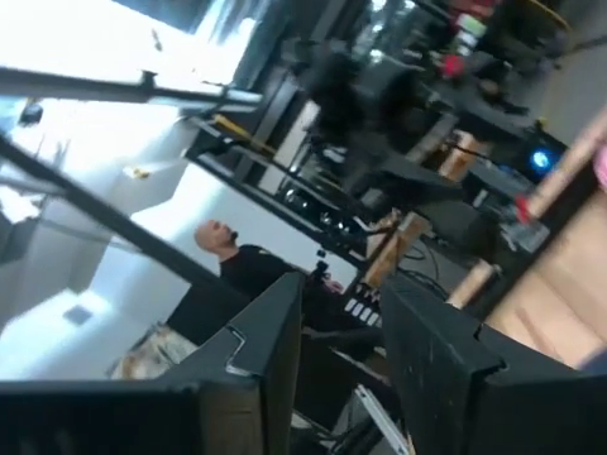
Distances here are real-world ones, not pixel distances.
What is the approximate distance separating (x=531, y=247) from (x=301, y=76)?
515 mm

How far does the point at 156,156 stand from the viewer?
11.972 ft

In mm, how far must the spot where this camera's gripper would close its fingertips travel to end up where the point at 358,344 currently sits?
748

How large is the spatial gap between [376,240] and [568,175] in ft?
4.52

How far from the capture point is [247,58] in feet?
13.16

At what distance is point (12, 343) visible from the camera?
324.6 centimetres

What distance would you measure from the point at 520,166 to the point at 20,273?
3.55 metres

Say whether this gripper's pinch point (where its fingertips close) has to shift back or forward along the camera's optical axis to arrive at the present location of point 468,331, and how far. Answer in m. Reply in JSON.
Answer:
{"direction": "back", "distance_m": 0.037}

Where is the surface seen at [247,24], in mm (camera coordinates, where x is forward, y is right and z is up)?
(3798, -521, 1885)

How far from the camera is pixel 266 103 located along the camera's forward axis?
4.15 m

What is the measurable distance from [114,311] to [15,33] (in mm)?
2342

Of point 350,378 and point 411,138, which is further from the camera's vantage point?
point 350,378

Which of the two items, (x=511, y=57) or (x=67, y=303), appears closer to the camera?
(x=67, y=303)

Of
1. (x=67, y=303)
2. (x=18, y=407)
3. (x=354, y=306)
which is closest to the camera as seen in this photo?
(x=18, y=407)

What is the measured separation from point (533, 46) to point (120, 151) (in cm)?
396.7

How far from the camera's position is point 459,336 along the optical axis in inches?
2.74

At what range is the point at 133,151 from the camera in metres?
3.41

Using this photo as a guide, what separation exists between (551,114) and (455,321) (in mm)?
3869

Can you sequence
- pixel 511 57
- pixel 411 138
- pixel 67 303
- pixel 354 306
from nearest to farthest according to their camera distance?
pixel 411 138 → pixel 354 306 → pixel 67 303 → pixel 511 57

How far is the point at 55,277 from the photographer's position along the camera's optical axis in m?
3.57

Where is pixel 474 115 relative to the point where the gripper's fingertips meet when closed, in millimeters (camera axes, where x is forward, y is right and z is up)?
(250, 139, 117)

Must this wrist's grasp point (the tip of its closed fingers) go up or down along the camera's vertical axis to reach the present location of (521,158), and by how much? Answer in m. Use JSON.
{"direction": "up", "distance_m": 0.368}

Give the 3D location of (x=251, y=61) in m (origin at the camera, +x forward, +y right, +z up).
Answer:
(4.067, -0.519, 1.650)

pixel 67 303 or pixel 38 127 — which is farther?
pixel 67 303

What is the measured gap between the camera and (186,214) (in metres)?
3.11

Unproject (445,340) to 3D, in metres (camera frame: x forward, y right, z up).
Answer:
(0.069, 0.024, -0.019)

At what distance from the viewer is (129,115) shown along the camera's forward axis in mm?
3161
